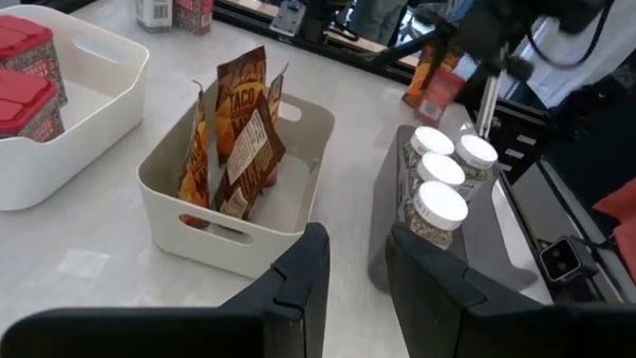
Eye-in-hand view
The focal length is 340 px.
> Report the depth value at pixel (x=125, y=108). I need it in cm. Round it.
36 cm
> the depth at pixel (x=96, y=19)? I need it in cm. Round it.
54 cm
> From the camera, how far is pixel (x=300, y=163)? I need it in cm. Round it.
43 cm
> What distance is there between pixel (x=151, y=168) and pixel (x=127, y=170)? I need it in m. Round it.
0.10 m
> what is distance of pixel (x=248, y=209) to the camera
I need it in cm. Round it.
30 cm
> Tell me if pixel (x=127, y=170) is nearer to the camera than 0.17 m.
no
